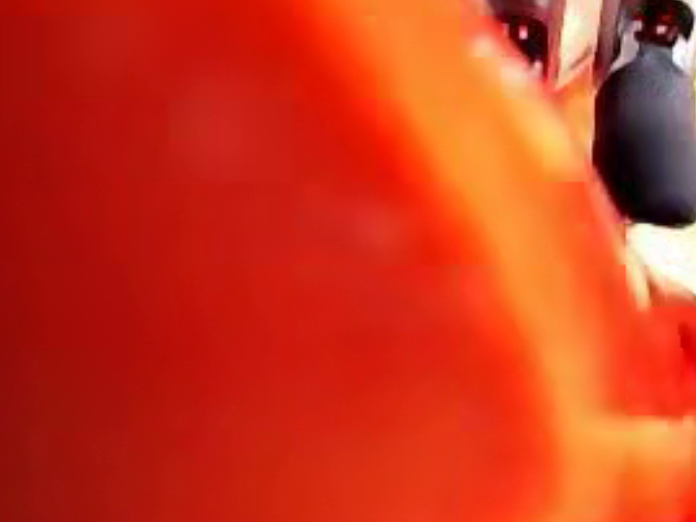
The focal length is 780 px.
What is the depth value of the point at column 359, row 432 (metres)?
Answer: 0.078 m
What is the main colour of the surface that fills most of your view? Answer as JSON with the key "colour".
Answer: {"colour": "red"}
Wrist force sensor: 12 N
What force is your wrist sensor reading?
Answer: My wrist force sensor is reading 12 N.
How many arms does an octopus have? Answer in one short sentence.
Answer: An octopus has eight arms.
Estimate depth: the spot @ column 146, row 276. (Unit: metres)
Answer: 0.076 m
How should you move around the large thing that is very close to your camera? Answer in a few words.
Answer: Slowly, without bumping it.
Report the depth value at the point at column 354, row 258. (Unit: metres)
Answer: 0.079 m
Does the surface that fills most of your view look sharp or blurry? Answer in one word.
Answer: Blurry
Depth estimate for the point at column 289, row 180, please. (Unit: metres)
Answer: 0.079 m
